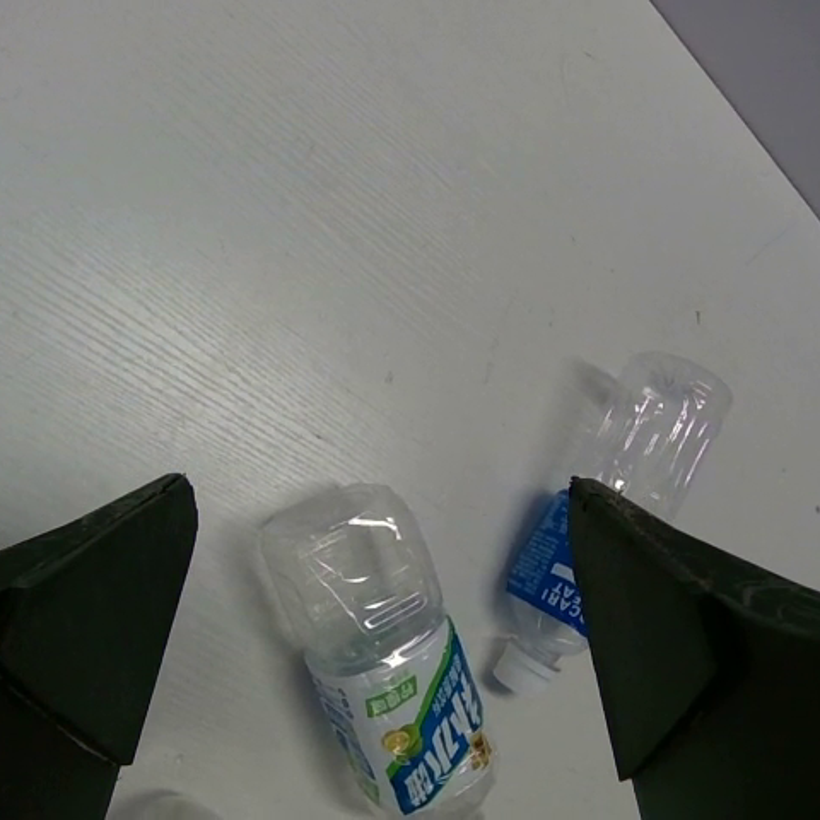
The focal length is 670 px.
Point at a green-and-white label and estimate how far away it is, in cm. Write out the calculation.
Pixel: (409, 718)
Opposite edges: (343, 747), (478, 699)
Span in the image = √((478 − 343)² + (747 − 699)²) = 143 px
True span ≈ 6.6 cm
Depth = focal length × true span / span in the image = 670 × 6.6 / 143 = 30.9 cm
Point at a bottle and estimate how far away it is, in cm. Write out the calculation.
Pixel: (344, 554)
Opposite edges: (316, 686), (456, 631)
Span in the image = √((456 − 316)² + (686 − 631)²) = 150 px
True span ≈ 6.8 cm
Depth = focal length × true span / span in the image = 670 × 6.8 / 150 = 30.4 cm
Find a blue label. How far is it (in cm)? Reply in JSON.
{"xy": [542, 576], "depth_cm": 36.4}
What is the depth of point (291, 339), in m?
0.338
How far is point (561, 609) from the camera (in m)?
0.355
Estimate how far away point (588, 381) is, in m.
0.432
